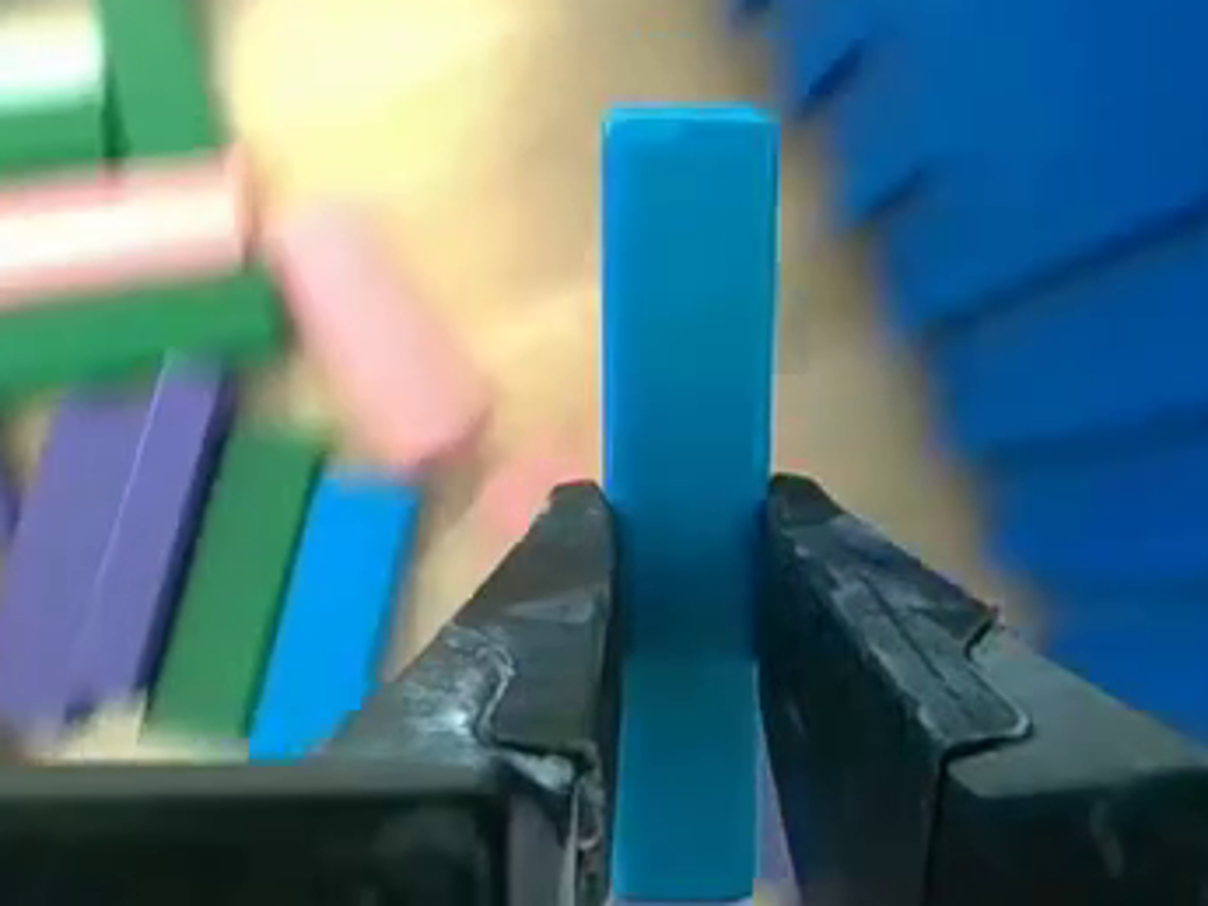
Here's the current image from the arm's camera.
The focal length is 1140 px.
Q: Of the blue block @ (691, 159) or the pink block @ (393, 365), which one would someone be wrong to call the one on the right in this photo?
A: the pink block
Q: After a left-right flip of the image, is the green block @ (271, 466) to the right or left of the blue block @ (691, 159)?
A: right
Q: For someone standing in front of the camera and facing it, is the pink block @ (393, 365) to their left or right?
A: right
